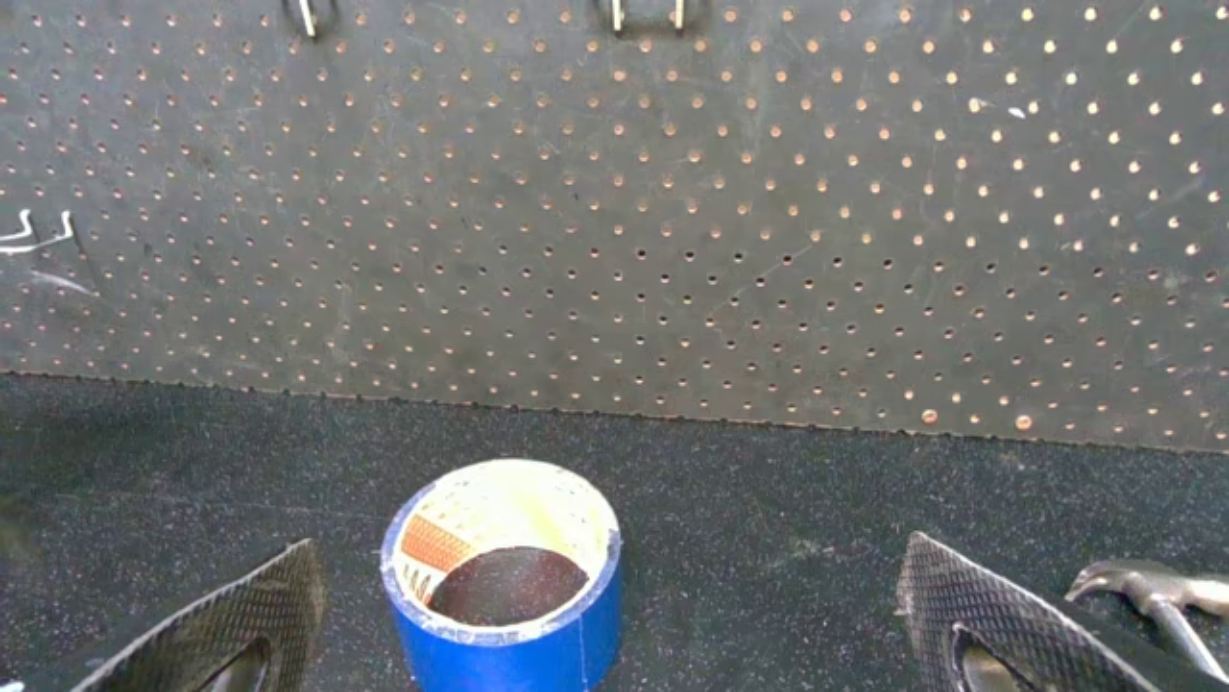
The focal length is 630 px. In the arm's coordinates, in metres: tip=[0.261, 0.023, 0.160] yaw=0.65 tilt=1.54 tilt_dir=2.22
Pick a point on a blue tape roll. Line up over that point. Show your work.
Blue tape roll: at (548, 654)
Spot straight below the gripper: below the image
Error right in the image ≈ -0.024 m
Error up in the image ≈ 0.062 m
Image right, in the arm's axes = (cos(yaw), sin(yaw)) = (cos(0.65), sin(0.65)) = (0.796, 0.605)
Image up, in the arm's axes = (-sin(yaw), cos(yaw)) = (-0.605, 0.796)
Move = error right × image right + error up × image up = -0.024 × (0.796, 0.605) + 0.062 × (-0.605, 0.796) = (-0.057, 0.035) m
New position = tip + move = (0.261, 0.023) + (-0.057, 0.035) = (0.204, 0.058) m
Distance to move = √((-0.057)² + 0.035²) = 0.067 m
Already lined up (within 0.02 m)? 0.067 ≥ 0.02, so no
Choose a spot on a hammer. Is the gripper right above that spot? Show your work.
Hammer: at (1155, 587)
Spot straight below the gripper: below the image
Error right in the image ≈ 0.222 m
Error up in the image ≈ 0.108 m
Image right, in the arm's axes = (cos(yaw), sin(yaw)) = (cos(0.65), sin(0.65)) = (0.796, 0.605)
Image up, in the arm's axes = (-sin(yaw), cos(yaw)) = (-0.605, 0.796)
Move = error right × image right + error up × image up = 0.222 × (0.796, 0.605) + 0.108 × (-0.605, 0.796) = (0.111, 0.220) m
New position = tip + move = (0.261, 0.023) + (0.111, 0.220) = (0.372, 0.243) m
Distance to move = √(0.111² + 0.220²) = 0.246 m
Lined up (within 0.02 m)? 0.246 ≥ 0.02, so no
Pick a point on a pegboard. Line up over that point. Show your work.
Pegboard: at (847, 214)
Spot straight below the gripper: below the image
Error right in the image ≈ 0.113 m
Error up in the image ≈ 0.237 m
Image right, in the arm's axes = (cos(yaw), sin(yaw)) = (cos(0.65), sin(0.65)) = (0.796, 0.605)
Image up, in the arm's axes = (-sin(yaw), cos(yaw)) = (-0.605, 0.796)
Move = error right × image right + error up × image up = 0.113 × (0.796, 0.605) + 0.237 × (-0.605, 0.796) = (-0.053, 0.257) m
New position = tip + move = (0.261, 0.023) + (-0.053, 0.257) = (0.208, 0.280) m
Distance to move = √((-0.053)² + 0.257²) = 0.262 m
Already lined up (within 0.02 m)? 0.262 ≥ 0.02, so no
